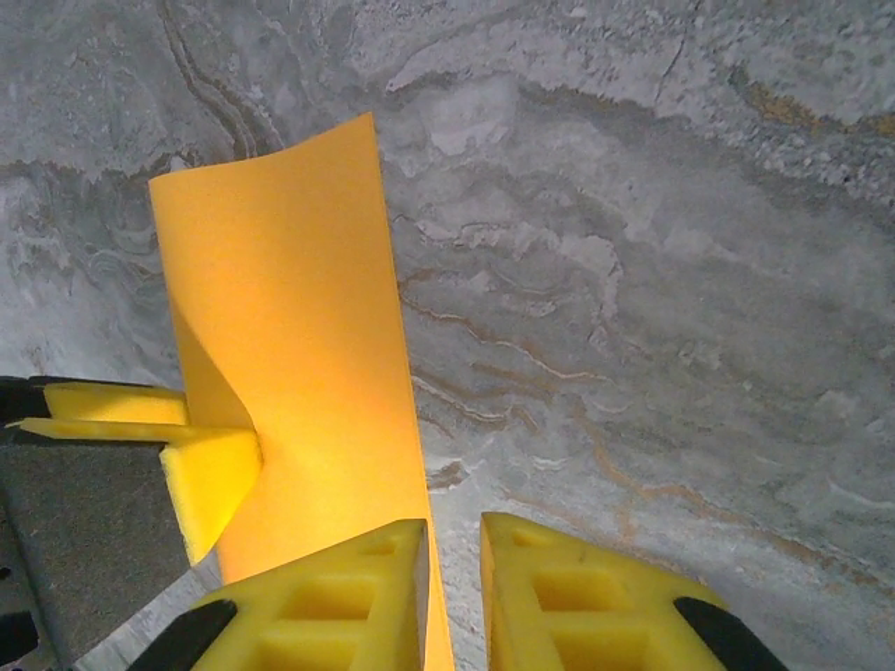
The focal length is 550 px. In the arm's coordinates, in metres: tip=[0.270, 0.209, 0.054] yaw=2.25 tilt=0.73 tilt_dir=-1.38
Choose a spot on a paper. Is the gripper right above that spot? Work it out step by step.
Paper: at (301, 306)
Going straight down, the gripper lands at: (563, 472)
Offset right in the image ≈ -0.084 m
Offset up in the image ≈ 0.036 m
Image right, in the arm's axes = (cos(yaw), sin(yaw)) = (cos(2.25), sin(2.25)) = (-0.628, 0.778)
Image up, in the arm's axes = (-sin(yaw), cos(yaw)) = (-0.778, -0.628)
Move = offset right * image right + offset up * image up = -0.084 * (-0.628, 0.778) + 0.036 * (-0.778, -0.628) = (0.025, -0.088) m
New position = tip + move = (0.270, 0.209) + (0.025, -0.088) = (0.295, 0.121) m
Distance to move = sqrt(0.025^2 + (-0.088)^2) = 0.091 m
Lined up (within 0.02 m)? 0.091 >= 0.02, so no
